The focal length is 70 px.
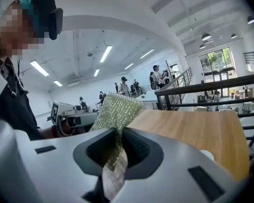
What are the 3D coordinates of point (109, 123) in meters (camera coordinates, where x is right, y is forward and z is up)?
(-0.031, 0.119, -0.041)

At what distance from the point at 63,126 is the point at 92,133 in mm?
148

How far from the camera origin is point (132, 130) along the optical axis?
0.311 ft

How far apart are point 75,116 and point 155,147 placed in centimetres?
17.2

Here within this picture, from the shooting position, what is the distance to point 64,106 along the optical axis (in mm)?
163

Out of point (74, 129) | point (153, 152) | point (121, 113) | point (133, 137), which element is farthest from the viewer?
point (74, 129)

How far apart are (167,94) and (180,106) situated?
0.937ft

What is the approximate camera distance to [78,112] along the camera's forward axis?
0.200 m

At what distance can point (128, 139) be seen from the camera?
0.091 m

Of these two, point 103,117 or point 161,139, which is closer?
point 161,139

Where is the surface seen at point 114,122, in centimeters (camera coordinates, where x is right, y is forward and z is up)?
(-2.1, 11.7, -3.8)

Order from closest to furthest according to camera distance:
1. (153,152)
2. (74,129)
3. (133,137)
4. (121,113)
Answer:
(153,152) < (133,137) < (121,113) < (74,129)

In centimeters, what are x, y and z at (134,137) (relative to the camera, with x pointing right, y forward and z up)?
(0.9, 7.9, -4.3)

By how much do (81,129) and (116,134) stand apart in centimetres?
11.5

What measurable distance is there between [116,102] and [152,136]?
0.079 meters

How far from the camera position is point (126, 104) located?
4.76 inches

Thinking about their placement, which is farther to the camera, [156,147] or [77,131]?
[77,131]

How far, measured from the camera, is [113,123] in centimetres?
11.7

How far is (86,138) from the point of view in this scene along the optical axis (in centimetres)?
6.4

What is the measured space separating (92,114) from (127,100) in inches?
3.66

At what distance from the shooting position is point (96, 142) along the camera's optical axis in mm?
63

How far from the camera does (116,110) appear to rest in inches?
4.80

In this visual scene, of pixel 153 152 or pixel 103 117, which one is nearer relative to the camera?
pixel 153 152
